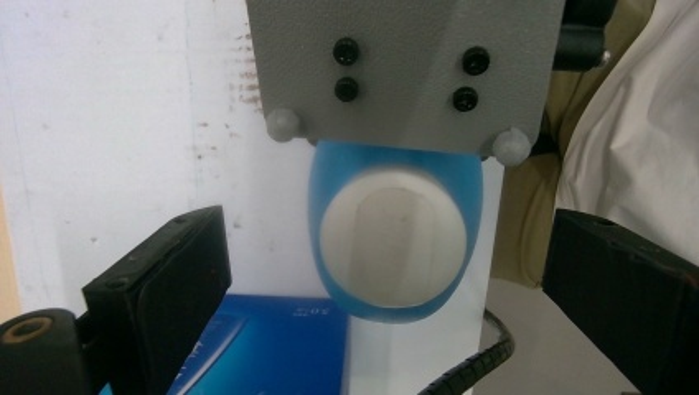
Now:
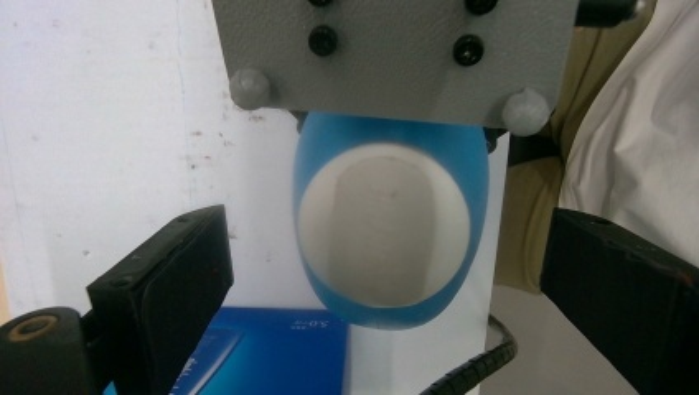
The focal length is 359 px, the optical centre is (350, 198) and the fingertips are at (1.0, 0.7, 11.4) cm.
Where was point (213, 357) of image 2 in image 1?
[217, 342]
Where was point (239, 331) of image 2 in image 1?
[243, 317]
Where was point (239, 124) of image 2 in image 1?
[245, 116]
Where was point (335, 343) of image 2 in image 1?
[336, 331]
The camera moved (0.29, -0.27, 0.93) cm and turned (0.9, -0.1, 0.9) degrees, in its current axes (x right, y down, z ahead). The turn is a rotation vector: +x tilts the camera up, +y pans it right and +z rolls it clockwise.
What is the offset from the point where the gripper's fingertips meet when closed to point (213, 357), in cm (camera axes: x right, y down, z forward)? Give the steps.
In image 1: (217, 342)
Lens distortion: small
With the camera's turn undone = (217, 342) rotated by (-0.9, 0.1, -0.9) degrees = (219, 351)
Disparity in x = 219 - 213 = 6 px, too small to triangulate
Estimated depth ≈ 28.7 cm
Right of the camera ≈ -11.0 cm
Down from the camera ≈ 12.9 cm
From the fingertips = (right, down, depth) - fingertips = (-11.0, 12.9, 28.7) - (1.0, 0.7, 11.4) = (-12.0, 12.2, 17.3) cm
Is that point where the fingertips would close? no
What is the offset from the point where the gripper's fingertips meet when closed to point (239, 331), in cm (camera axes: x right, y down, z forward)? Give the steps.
In image 1: (243, 317)
Lens distortion: small
With the camera's turn undone = (243, 317) rotated by (-0.9, 0.1, -0.9) degrees = (245, 325)
Disparity in x = 245 - 239 = 6 px, too small to triangulate
Estimated depth ≈ 32.8 cm
Right of the camera ≈ -10.1 cm
Down from the camera ≈ 12.3 cm
From the fingertips = (right, down, depth) - fingertips = (-10.1, 12.3, 32.8) - (1.0, 0.7, 11.4) = (-11.1, 11.6, 21.4) cm
Is that point where the fingertips would close? no
